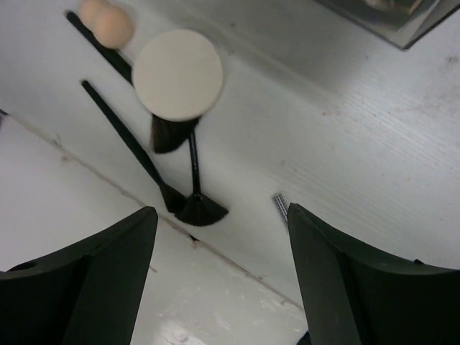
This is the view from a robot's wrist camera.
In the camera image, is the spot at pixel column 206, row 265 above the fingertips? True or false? False.
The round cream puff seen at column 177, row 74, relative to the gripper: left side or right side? Left.
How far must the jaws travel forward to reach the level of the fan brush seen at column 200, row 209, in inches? Roughly 3.2 in.
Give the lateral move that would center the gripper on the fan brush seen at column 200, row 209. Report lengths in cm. 2.6 cm left.
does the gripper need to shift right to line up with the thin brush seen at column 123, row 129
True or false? False.
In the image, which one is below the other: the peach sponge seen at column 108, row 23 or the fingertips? The fingertips.
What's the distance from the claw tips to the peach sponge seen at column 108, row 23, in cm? Roughly 22.7 cm.
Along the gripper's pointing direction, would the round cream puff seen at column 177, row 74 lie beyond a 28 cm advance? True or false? False.
